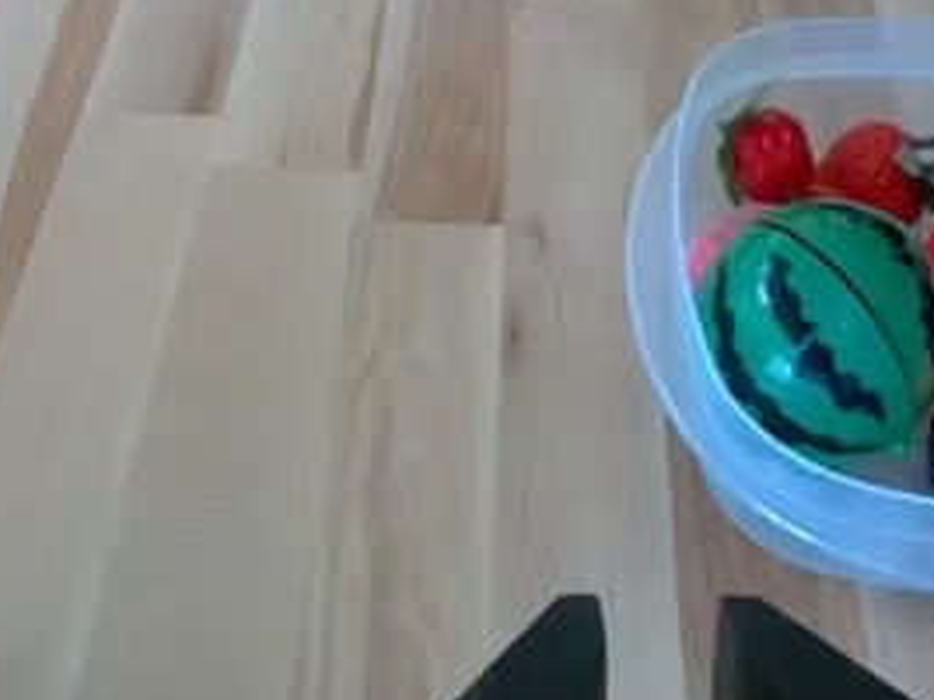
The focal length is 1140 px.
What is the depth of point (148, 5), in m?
0.384
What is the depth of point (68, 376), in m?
0.295
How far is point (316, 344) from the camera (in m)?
0.305
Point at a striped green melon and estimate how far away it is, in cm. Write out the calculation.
Location: (827, 334)
Edge pixels: (793, 206), (854, 465)
Size in the image = √((854 - 793)² + (465 - 206)²) = 266 px
Actual size ≈ 5.8 cm
Depth = focal length · actual size / size in the image = 1140 · 5.8 / 266 = 24.9 cm
